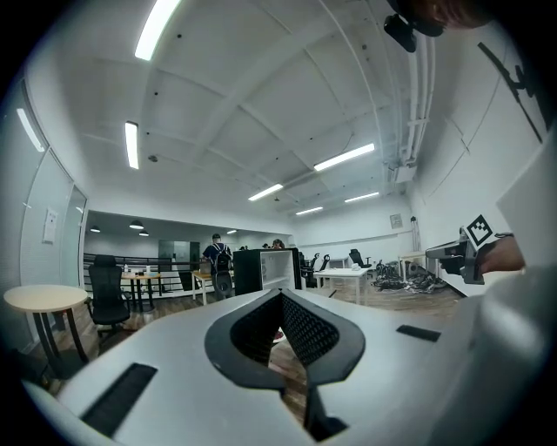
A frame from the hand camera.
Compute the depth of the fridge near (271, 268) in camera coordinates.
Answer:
124 centimeters
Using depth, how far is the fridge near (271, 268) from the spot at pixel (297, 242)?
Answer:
549 centimeters
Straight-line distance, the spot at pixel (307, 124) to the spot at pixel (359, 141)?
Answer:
138 centimeters
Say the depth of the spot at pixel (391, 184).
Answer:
380 centimeters
